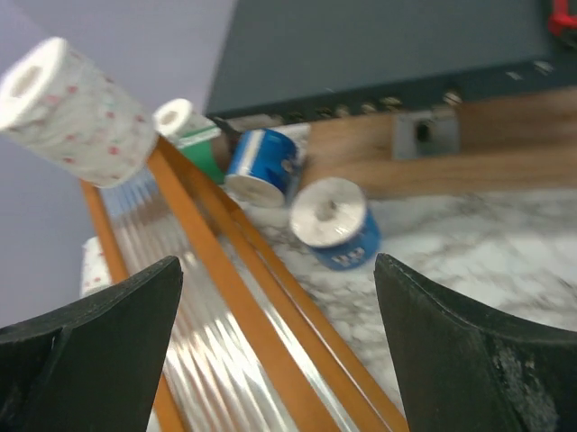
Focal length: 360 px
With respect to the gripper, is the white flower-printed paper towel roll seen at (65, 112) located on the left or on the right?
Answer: Left.
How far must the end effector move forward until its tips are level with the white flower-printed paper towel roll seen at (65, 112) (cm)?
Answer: 19.4 centimetres.
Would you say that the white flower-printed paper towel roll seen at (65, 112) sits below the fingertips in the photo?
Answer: No.
